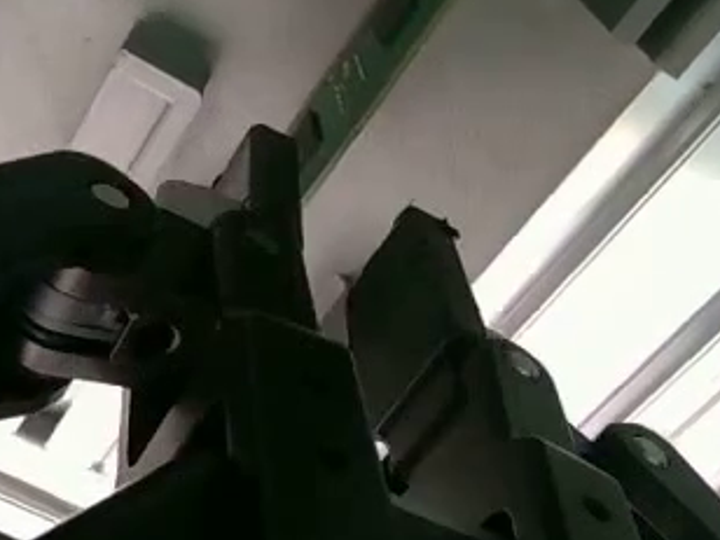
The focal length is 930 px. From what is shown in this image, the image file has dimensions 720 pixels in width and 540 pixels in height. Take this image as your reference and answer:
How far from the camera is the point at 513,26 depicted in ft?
0.582

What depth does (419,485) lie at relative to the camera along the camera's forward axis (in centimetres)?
12.0

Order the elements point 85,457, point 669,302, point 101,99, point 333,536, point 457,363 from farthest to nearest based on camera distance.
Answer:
point 85,457
point 669,302
point 101,99
point 457,363
point 333,536

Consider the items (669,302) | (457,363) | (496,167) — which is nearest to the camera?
(457,363)

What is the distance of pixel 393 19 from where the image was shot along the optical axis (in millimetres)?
165

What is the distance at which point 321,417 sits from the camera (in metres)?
0.089

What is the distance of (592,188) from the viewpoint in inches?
8.07

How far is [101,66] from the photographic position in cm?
17.7

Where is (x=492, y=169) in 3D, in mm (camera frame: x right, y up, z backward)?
(27, 21, -193)

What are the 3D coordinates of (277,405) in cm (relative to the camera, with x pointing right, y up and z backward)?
(-0.8, -1.3, -8.8)

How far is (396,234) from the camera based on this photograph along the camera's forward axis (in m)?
0.152

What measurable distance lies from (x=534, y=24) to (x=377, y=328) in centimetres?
7.1

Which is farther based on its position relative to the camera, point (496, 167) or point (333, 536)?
point (496, 167)

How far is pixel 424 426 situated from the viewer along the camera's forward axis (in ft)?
0.407

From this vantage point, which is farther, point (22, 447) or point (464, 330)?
point (22, 447)

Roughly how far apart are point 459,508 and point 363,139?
0.319 feet

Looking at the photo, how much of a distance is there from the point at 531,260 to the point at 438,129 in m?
0.043

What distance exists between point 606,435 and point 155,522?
0.228ft

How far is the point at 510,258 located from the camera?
0.213 metres

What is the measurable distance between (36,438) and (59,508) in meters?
0.026

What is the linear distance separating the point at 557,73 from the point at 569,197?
0.032m

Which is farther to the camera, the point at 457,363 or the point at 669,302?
the point at 669,302

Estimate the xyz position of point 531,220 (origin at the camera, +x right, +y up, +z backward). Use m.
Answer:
(0.037, 0.011, -0.208)
